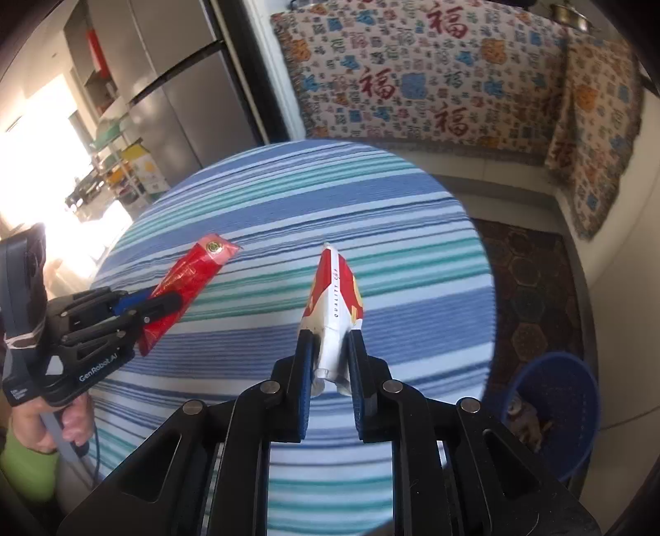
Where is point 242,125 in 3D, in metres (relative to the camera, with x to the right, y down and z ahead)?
(-0.349, -0.615, 0.885)

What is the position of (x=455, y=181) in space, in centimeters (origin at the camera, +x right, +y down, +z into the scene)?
(50.7, -36.6, 86.9)

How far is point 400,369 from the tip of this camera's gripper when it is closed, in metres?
0.088

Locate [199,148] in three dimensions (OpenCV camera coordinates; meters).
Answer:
(-0.641, -0.632, 1.054)

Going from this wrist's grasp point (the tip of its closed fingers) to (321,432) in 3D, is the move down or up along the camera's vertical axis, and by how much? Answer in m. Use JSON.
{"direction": "down", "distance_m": 0.083}

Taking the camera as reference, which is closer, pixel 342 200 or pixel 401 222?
pixel 401 222

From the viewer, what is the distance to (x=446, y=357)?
18.2 cm

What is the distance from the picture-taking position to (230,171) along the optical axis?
1.470 ft

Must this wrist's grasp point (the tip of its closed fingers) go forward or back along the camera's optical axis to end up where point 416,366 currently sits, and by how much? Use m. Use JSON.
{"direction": "forward", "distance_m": 0.054}

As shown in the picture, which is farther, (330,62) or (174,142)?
(174,142)

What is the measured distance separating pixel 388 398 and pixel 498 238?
93.7 cm

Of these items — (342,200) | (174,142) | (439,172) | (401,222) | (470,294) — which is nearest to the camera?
(470,294)

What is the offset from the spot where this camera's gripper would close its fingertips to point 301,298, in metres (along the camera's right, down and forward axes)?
(-0.025, -0.014, 0.113)

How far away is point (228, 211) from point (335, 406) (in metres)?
0.311

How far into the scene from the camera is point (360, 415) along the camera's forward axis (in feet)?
0.234

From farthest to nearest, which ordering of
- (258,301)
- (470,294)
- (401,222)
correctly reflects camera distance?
(401,222) → (258,301) → (470,294)

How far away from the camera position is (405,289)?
22.6cm

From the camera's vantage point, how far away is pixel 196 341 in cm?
23.5

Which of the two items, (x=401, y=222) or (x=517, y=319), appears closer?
(x=401, y=222)

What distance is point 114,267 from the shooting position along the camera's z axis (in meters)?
0.364

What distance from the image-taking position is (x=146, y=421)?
0.185 meters

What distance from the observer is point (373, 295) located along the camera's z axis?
9.03 inches

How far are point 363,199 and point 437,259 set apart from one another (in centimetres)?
12.7

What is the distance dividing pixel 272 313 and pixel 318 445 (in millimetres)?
127

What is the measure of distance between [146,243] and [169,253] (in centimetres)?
9.8

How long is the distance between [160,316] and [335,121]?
89.7cm

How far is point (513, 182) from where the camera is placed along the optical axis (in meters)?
0.750
